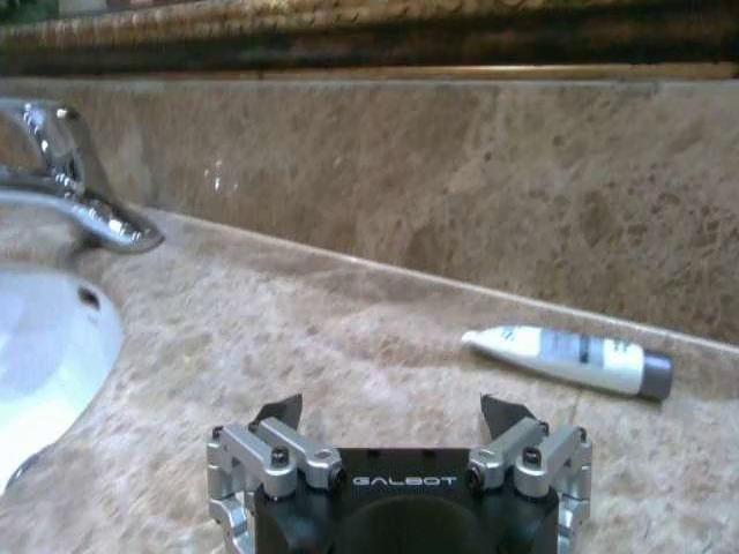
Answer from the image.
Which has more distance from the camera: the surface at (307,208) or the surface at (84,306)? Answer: the surface at (84,306)
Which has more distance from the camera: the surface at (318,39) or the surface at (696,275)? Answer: the surface at (318,39)
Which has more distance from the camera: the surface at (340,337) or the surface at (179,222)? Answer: the surface at (179,222)
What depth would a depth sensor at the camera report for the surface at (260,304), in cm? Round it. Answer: around 32 cm
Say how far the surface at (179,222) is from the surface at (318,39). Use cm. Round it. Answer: around 27 cm
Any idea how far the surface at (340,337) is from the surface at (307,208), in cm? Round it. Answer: around 14 cm
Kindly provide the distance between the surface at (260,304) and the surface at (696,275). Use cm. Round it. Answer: around 32 cm
